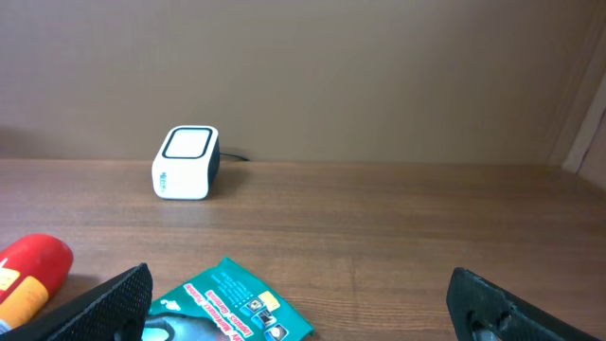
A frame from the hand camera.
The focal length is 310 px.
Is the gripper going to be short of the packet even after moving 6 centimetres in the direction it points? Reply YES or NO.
YES
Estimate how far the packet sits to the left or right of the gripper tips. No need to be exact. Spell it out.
Seven centimetres left
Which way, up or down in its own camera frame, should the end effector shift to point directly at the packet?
Down
